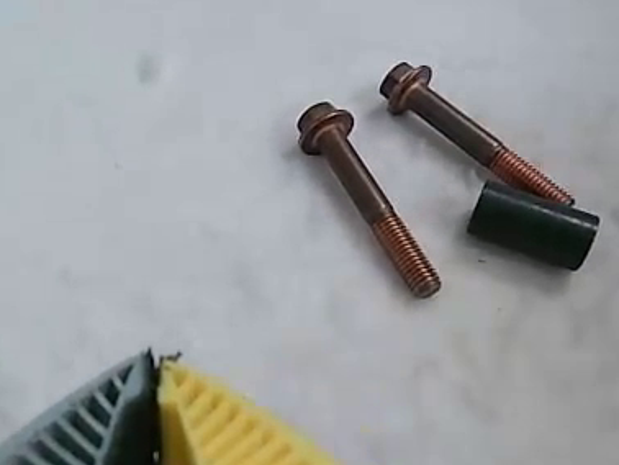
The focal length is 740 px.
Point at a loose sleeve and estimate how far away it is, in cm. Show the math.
Pixel: (531, 228)
Edges: (523, 255), (541, 200)
Apparent size = √((541 - 523)² + (255 - 200)²) = 58 px
True size ≈ 1.7 cm
Distance = focal length × true size / apparent size = 740 × 1.7 / 58 = 21.7 cm
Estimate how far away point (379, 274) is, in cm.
22.8
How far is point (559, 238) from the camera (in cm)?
21.5
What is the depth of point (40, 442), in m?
0.103
